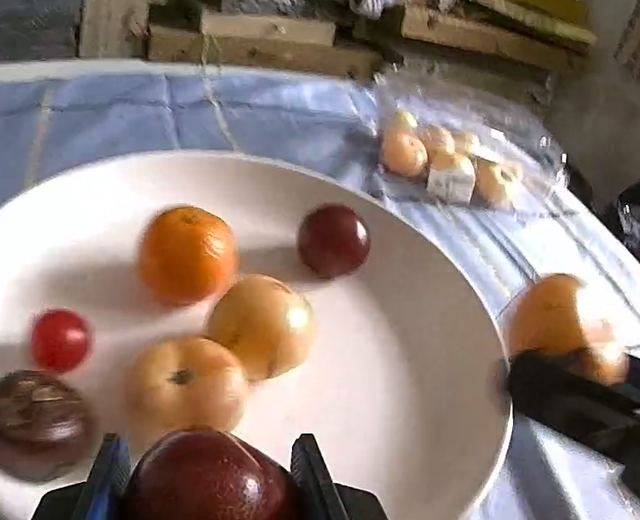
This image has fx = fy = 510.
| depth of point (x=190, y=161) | 0.29 metres |
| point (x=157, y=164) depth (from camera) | 0.28 metres |
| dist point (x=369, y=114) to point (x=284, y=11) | 0.80 metres |
